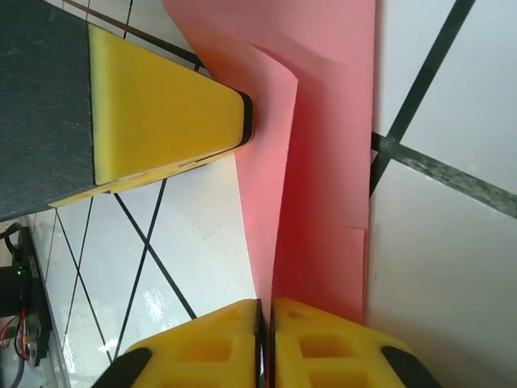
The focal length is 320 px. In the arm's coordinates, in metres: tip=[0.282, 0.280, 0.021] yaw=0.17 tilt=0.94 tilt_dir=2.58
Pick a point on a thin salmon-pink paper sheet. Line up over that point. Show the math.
Thin salmon-pink paper sheet: pixel (304, 166)
Where the gripper would land: (293, 307)
Offset right in the image ≈ 0.011 m
Offset up in the image ≈ 0.044 m
Image right, in the arm's axes = (cos(yaw), sin(yaw)) = (cos(0.17), sin(0.17)) = (0.986, 0.169)
Image up, in the arm's axes = (-sin(yaw), cos(yaw)) = (-0.169, 0.986)
Move = offset right * image right + offset up * image up = 0.011 * (0.986, 0.169) + 0.044 * (-0.169, 0.986) = (0.003, 0.045) m
New position = tip + move = (0.282, 0.280) + (0.003, 0.045) = (0.285, 0.325) m
Distance to move = sqrt(0.003^2 + 0.045^2) = 0.045 m
Already lined up (within 0.02 m)? 0.045 >= 0.02, so no
